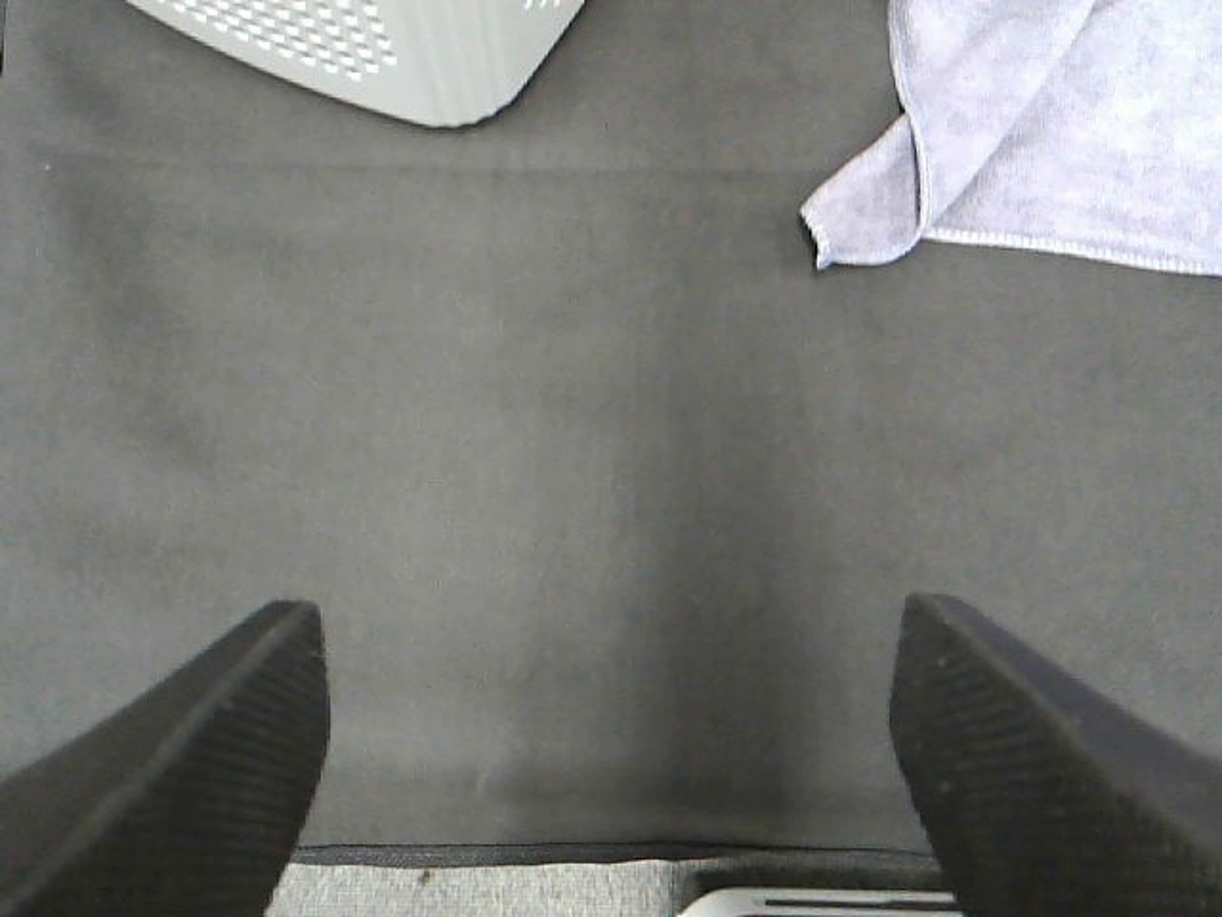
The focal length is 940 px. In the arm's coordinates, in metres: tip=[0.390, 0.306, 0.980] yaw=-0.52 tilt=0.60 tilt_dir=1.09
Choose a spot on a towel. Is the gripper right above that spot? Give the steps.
Towel: pixel (1058, 128)
Going straight down, the gripper lands at: (605, 648)
Error right in the image ≈ 0.198 m
Error up in the image ≈ 0.228 m
Image right, in the arm's axes = (cos(yaw), sin(yaw)) = (cos(-0.52), sin(-0.52)) = (0.868, -0.497)
Image up, in the arm's axes = (-sin(yaw), cos(yaw)) = (0.497, 0.868)
Move = error right × image right + error up × image up = 0.198 × (0.868, -0.497) + 0.228 × (0.497, 0.868) = (0.285, 0.099) m
Target = tip + move = (0.390, 0.306) + (0.285, 0.099) = (0.675, 0.405) m
Length of the move = √(0.285² + 0.099²) = 0.302 m
Lined up (within 0.02 m)? 0.302 ≥ 0.02, so no
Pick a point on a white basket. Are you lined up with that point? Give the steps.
White basket: pixel (426, 62)
Going straight down, the gripper lands at: (605, 648)
Error right in the image ≈ -0.073 m
Error up in the image ≈ 0.221 m
Image right, in the arm's axes = (cos(yaw), sin(yaw)) = (cos(-0.52), sin(-0.52)) = (0.868, -0.497)
Image up, in the arm's axes = (-sin(yaw), cos(yaw)) = (0.497, 0.868)
Move = error right × image right + error up × image up = -0.073 × (0.868, -0.497) + 0.221 × (0.497, 0.868) = (0.046, 0.228) m
Target = tip + move = (0.390, 0.306) + (0.046, 0.228) = (0.436, 0.534) m
Length of the move = √(0.046² + 0.228²) = 0.233 m
Lined up (within 0.02 m)? 0.233 ≥ 0.02, so no
